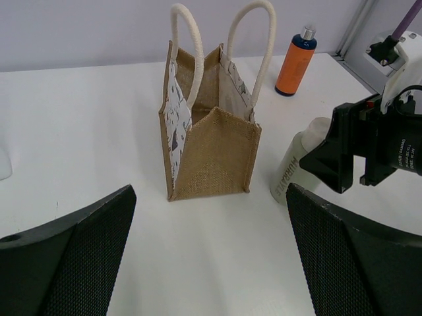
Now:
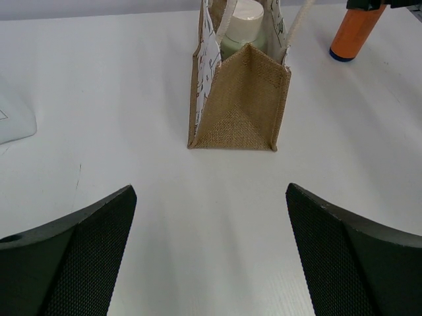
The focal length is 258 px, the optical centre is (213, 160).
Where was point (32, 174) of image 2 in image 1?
[7, 215]
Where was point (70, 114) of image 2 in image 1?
[46, 156]
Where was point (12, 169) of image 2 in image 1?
out of view
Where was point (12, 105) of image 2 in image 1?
out of view
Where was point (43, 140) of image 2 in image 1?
[18, 182]
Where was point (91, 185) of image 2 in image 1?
hidden
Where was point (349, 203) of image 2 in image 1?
hidden
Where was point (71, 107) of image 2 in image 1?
[46, 150]
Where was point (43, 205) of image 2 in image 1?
hidden
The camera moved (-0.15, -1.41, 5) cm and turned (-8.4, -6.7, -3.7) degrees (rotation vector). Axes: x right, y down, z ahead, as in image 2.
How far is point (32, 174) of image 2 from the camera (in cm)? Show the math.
In image 1: (7, 215)
Lens distortion: small
Without the rotation = (7, 215) rotated by (8.4, 6.7, 3.7) degrees = (53, 162)
Shift in x = 53 - 32 = 21 px
Pixels from centre = 53 - 213 = -160 px
Depth = (focal length * move right - pixels from centre * move ahead) / shift = (258 * (-0.15) - (-160) * 5) / 21 = (-38.7 - (-800)) / 21 = 761.3 / 21 = 36.3 cm
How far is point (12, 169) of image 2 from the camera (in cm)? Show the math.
In image 1: out of view, so can't triangulate
Depth ~ 35.8 cm
